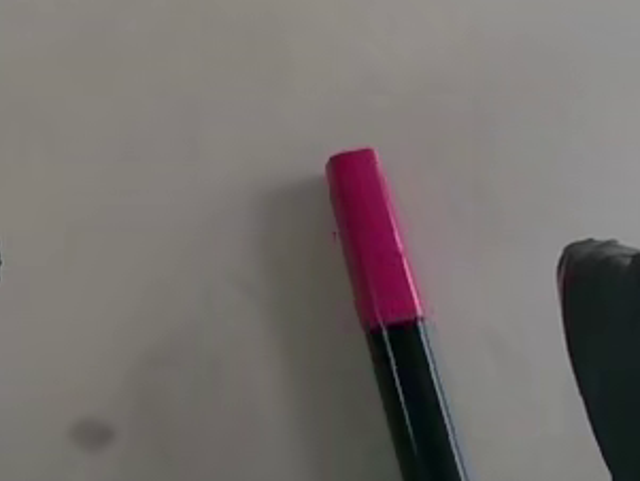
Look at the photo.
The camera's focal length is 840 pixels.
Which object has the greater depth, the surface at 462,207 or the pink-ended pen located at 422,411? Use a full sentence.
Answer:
Of the two, the surface at 462,207 and the pink-ended pen located at 422,411, the farther is the surface at 462,207.
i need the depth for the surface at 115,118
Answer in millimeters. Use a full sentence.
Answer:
Judging by eye, the surface at 115,118 is 159 mm from the camera.
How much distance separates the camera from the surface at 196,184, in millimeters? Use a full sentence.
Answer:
The surface at 196,184 is at a depth of 158 mm.
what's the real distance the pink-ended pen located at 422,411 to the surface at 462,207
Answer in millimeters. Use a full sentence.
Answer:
Measured in 3D, the distance from the pink-ended pen located at 422,411 to the surface at 462,207 is 42 mm.
